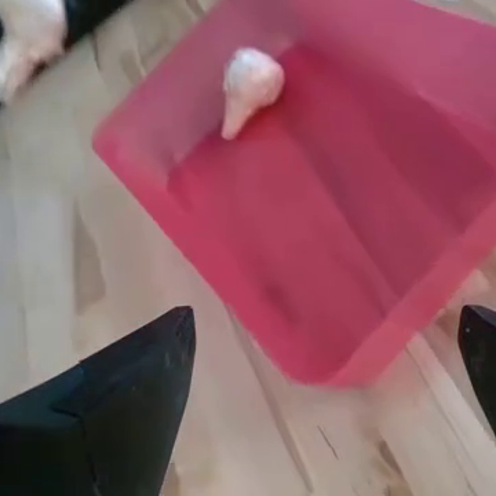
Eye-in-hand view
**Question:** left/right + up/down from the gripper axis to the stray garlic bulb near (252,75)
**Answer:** left: 1.6 in, up: 2.3 in

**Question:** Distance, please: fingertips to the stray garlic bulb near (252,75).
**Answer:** 10.2 in

